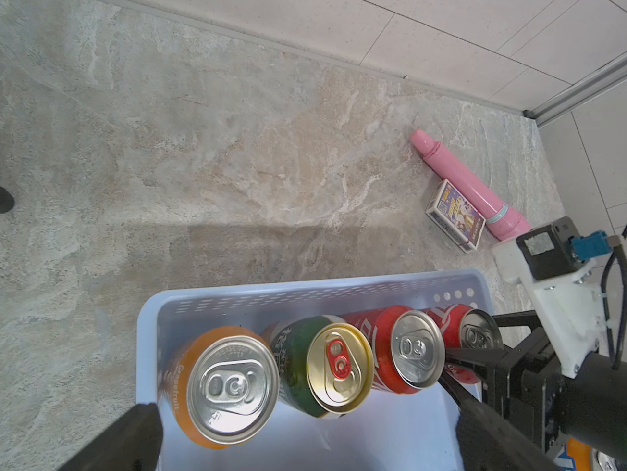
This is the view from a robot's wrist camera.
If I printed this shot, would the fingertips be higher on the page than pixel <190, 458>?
yes
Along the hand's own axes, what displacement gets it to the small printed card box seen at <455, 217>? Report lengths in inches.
right by 7.9 inches; down by 3.9 inches; forward by 13.5 inches
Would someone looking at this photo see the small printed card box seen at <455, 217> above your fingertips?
yes
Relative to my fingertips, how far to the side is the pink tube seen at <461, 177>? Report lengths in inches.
right by 8.4 inches
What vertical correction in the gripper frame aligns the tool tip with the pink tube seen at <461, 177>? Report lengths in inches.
down by 2.2 inches
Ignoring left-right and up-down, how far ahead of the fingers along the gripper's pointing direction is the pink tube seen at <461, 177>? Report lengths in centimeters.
roughly 37.7 centimeters
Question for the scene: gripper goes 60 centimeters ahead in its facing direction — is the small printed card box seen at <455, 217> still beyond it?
no
